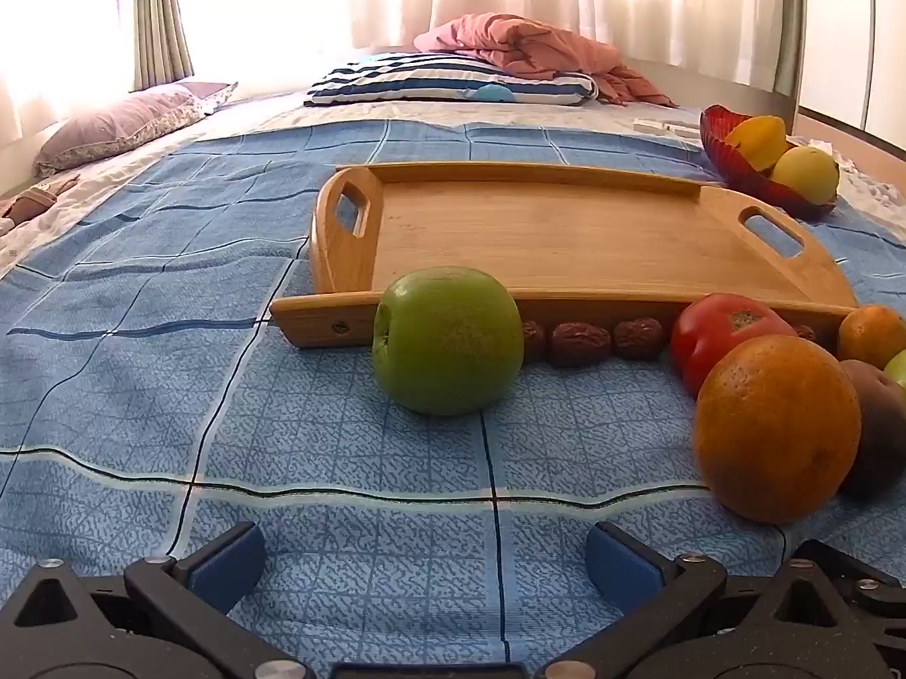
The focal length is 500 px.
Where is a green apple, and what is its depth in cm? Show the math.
Pixel: (446, 341)
Endpoints: (372, 341), (523, 341)
Apparent size = 523 - 372 = 151 px
Actual size ≈ 5.5 cm
Distance from the camera = focal length · actual size / apparent size = 500 · 5.5 / 151 = 18.2 cm
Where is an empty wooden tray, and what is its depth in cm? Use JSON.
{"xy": [563, 237], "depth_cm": 31.1}
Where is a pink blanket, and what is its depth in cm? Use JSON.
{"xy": [516, 45], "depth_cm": 92.5}
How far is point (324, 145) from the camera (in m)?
0.565
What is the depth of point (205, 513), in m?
0.154
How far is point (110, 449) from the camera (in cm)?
17.7
